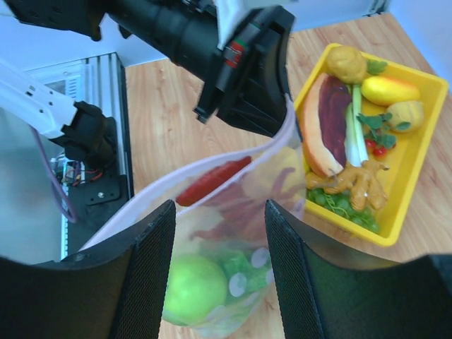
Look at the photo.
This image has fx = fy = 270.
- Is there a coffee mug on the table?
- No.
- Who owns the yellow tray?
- Can't tell from the photo.
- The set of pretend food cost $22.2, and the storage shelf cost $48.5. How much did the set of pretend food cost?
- $22.2
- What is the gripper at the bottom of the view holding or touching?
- Its fingers are open in front of a pale see-through bag, and it isn't clear whether they touch it.
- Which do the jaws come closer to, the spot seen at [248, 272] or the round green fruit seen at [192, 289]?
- The round green fruit.
